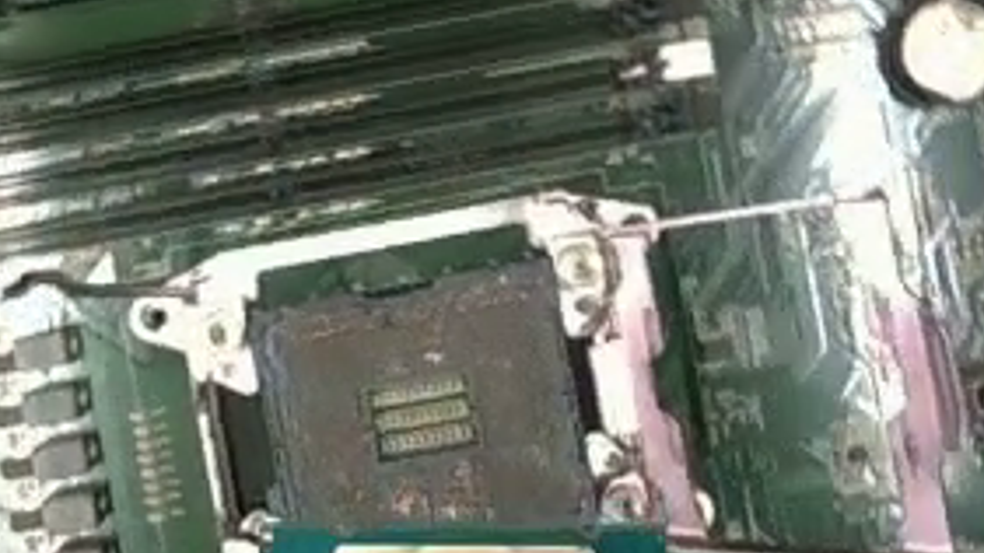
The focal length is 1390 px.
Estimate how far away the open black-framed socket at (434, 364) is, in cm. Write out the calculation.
True span ~ 9.4 cm
Endpoints: (190, 364), (677, 364)
Apparent span = 677 - 190 = 487 px
Depth = focal length * true span / apparent span = 1390 * 9.4 / 487 = 26.8 cm
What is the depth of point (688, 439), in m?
0.265
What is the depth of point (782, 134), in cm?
27.1
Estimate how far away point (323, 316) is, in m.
0.266
